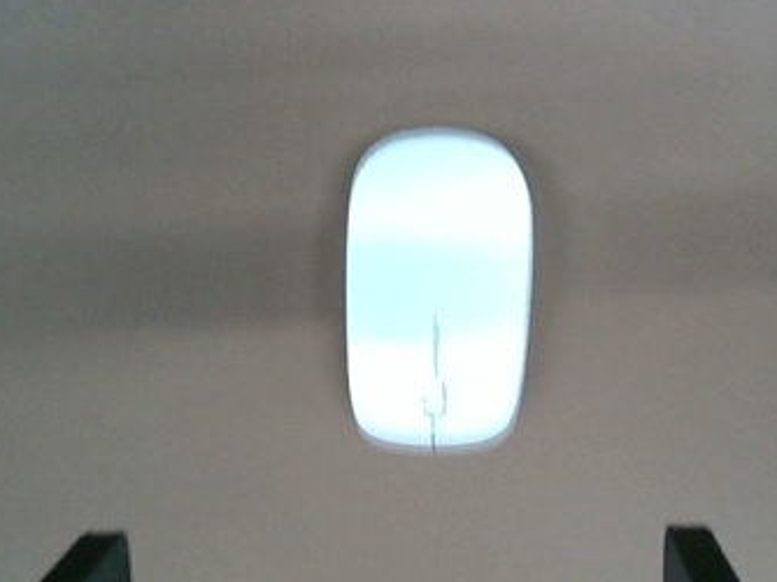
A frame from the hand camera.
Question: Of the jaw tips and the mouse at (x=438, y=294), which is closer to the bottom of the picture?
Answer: the jaw tips

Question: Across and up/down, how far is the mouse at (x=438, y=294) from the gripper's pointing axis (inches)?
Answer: right: 0.1 inches; up: 0.9 inches

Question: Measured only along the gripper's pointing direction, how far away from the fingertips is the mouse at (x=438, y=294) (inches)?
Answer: 5.2 inches

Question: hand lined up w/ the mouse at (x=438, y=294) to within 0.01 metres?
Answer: no

